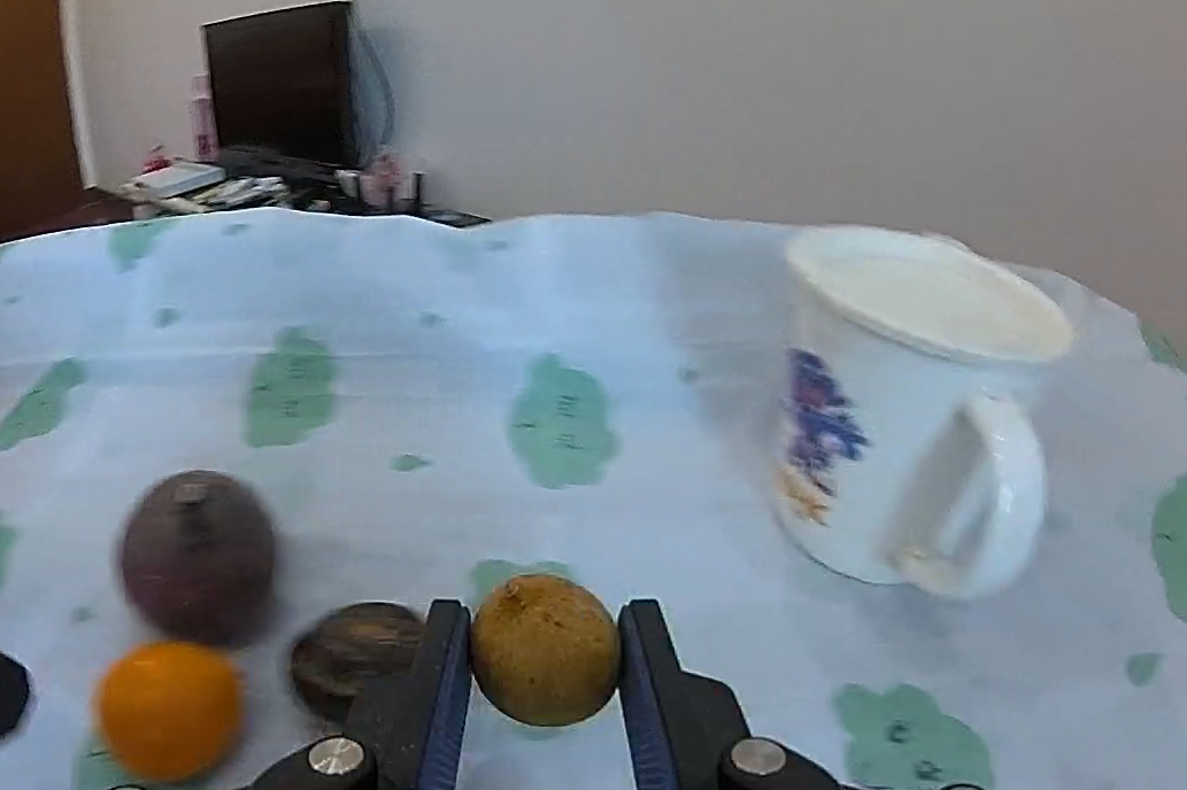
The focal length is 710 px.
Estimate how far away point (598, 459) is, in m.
0.27
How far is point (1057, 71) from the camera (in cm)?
70.8
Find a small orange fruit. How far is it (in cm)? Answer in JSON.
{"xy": [171, 706], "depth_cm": 14.4}
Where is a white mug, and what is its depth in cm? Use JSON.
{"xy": [899, 431], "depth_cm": 18.0}
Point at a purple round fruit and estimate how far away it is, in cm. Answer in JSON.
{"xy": [200, 574], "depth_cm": 17.2}
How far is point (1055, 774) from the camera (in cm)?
14.5
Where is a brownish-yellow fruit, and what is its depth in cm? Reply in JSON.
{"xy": [545, 649], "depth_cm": 10.7}
